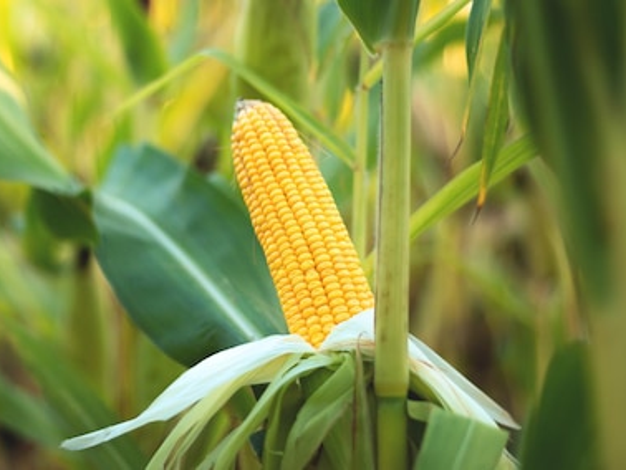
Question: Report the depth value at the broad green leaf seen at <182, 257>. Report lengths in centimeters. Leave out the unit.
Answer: 100.8

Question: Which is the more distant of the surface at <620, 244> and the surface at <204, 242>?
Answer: surface at <204, 242>

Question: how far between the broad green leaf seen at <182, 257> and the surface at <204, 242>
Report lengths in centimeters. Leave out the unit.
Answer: 2.0

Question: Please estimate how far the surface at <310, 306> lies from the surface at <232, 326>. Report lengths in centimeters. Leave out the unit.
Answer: 10.5

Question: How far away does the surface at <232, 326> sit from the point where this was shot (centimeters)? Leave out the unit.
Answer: 93.4

